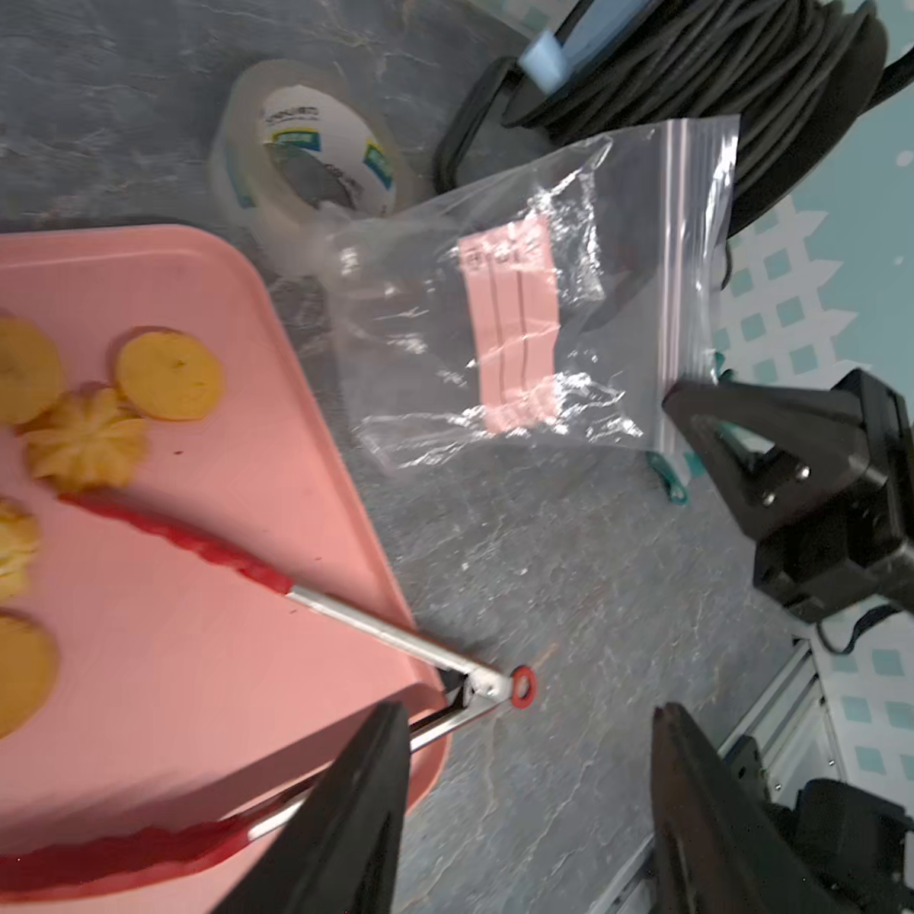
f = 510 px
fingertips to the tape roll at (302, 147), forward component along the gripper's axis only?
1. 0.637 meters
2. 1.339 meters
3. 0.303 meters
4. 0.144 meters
3.
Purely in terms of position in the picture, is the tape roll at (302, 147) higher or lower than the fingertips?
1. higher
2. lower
1.
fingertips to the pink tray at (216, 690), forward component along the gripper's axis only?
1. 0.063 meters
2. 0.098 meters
2.
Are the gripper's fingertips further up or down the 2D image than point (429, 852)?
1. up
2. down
1.
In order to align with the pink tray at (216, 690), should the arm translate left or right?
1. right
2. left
2.
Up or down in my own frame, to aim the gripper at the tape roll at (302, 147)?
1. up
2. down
1.
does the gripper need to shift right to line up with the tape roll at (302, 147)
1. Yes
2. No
2.
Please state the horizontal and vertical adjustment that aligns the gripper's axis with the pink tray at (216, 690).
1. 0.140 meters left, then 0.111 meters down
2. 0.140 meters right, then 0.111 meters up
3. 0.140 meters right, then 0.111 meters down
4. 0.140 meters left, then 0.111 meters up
1.
